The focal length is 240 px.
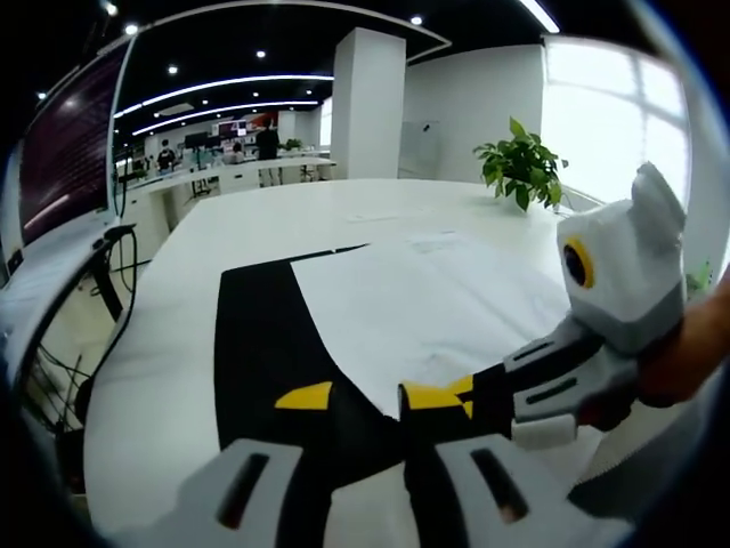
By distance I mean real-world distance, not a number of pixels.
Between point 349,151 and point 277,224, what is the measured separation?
7.931 ft

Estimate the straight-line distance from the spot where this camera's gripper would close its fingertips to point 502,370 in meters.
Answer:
0.08

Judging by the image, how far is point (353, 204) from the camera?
2.161ft

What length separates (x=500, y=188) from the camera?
76.8 centimetres

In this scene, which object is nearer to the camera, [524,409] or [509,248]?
[524,409]

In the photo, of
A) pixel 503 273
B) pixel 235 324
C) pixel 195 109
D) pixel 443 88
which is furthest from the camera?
pixel 195 109

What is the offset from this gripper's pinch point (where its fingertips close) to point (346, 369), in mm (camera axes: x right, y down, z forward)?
(-22, 23, 77)

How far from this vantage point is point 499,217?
68.5cm

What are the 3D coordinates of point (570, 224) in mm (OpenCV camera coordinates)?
(106, -26, 90)

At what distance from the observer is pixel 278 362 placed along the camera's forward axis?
194mm

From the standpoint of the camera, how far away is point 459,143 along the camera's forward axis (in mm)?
2608

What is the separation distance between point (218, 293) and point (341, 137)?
286.0cm

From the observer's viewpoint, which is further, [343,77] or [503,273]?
[343,77]

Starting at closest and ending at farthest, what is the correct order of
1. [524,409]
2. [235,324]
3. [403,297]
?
[524,409], [235,324], [403,297]

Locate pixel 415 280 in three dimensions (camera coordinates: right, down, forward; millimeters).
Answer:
(63, 8, 310)

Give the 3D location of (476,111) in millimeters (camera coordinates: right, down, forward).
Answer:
(1339, -2004, 2237)

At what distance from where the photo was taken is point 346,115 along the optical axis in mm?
2378

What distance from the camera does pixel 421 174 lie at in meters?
3.30

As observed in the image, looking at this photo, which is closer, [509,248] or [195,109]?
[509,248]

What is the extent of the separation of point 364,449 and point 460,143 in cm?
327.9

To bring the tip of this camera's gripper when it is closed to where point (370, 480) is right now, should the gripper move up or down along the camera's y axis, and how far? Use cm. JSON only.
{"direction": "down", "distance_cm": 7.4}

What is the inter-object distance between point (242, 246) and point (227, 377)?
11.57 inches

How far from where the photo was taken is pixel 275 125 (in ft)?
17.72

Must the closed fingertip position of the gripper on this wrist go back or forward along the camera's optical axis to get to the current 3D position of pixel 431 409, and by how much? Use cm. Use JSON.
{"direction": "back", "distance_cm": 3.7}

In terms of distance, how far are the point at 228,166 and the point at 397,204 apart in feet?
8.56

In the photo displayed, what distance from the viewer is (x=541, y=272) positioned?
36.5 cm

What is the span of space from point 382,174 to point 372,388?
3049 millimetres
